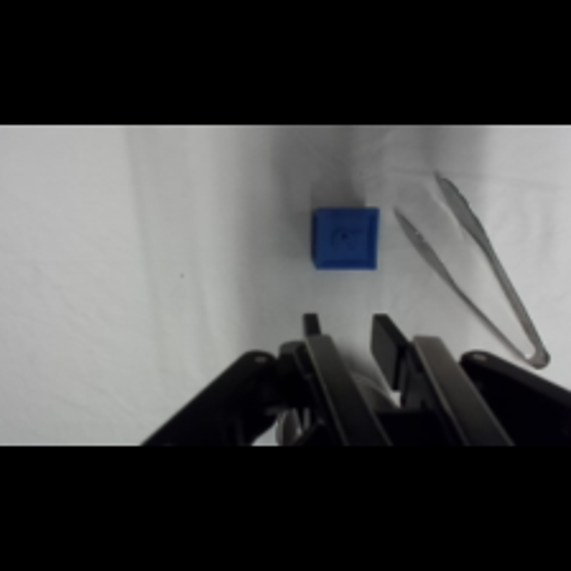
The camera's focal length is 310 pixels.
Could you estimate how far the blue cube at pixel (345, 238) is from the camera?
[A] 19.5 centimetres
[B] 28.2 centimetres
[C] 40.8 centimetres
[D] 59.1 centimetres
B
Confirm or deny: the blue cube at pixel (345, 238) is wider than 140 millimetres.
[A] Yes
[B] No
B
